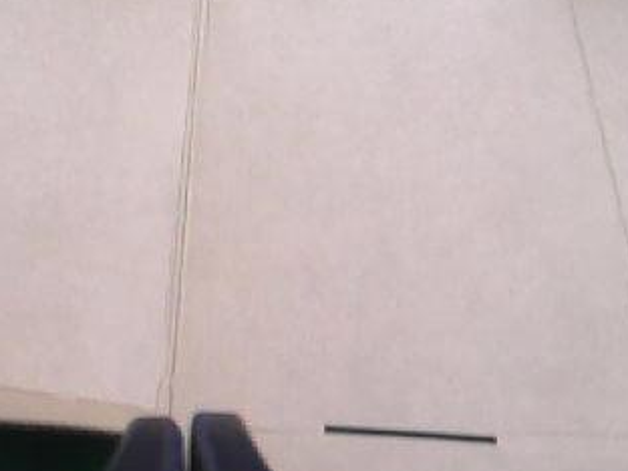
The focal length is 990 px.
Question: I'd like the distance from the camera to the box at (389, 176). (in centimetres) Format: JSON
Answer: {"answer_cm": 40}

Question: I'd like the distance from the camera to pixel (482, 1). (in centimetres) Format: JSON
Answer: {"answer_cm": 47}

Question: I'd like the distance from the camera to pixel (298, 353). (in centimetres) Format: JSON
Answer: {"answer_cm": 36}

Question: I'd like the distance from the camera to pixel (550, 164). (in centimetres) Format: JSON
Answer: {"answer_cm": 42}

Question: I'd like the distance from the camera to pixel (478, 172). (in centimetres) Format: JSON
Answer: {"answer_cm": 41}

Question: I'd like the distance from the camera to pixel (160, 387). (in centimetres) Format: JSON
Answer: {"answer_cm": 34}

